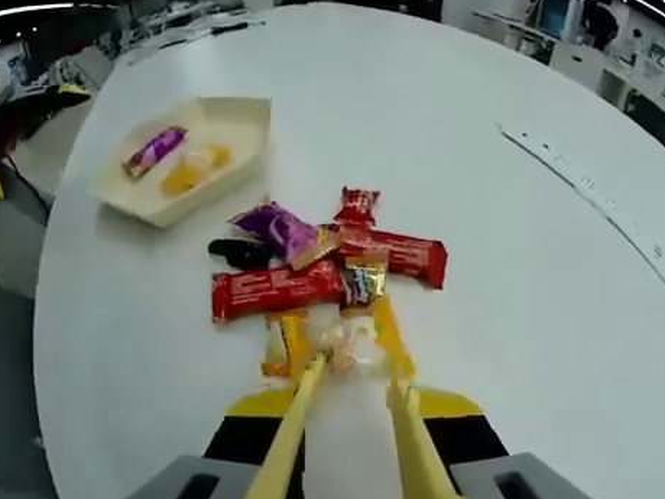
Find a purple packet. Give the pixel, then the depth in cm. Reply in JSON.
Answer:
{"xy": [276, 227], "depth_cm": 20.6}

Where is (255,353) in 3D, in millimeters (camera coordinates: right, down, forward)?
(-48, 63, 175)

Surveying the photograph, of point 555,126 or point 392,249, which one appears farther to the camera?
point 555,126

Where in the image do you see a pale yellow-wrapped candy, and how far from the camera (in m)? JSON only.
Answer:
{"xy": [352, 349], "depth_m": 0.155}

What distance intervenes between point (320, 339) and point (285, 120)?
0.280m

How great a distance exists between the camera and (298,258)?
0.619 feet

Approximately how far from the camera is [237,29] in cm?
86.8

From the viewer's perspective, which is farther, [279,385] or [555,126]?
[555,126]

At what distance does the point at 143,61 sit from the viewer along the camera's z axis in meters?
0.776

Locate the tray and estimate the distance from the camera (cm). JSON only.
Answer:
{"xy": [156, 200], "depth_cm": 26.3}

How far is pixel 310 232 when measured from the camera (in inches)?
7.85

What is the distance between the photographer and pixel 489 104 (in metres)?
0.385

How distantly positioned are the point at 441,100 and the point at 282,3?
6528 millimetres

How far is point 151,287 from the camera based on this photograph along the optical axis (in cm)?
20.7

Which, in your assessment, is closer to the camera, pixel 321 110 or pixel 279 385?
pixel 279 385

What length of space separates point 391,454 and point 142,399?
6.17 inches

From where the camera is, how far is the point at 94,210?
0.272 metres

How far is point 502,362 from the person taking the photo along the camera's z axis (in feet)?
0.523

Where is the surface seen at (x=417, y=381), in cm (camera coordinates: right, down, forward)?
(4.7, 7.6, 15.9)

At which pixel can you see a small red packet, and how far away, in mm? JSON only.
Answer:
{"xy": [357, 204], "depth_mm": 232}

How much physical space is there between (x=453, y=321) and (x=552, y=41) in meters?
2.341
